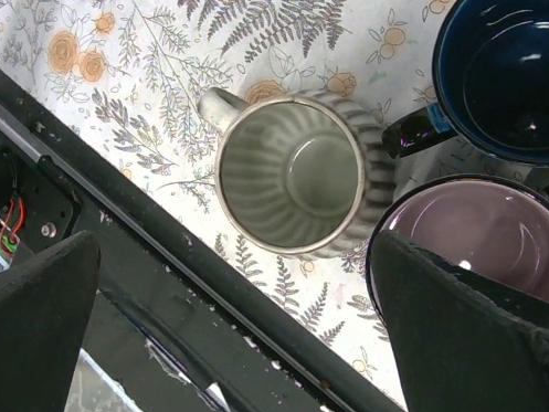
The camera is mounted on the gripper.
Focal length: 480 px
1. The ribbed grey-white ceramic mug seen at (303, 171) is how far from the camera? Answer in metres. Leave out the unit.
0.330
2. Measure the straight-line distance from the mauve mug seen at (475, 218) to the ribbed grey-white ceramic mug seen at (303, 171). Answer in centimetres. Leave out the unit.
11.3
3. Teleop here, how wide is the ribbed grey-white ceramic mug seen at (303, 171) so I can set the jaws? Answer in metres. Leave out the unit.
0.097
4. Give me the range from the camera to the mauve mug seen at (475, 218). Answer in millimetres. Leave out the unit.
259
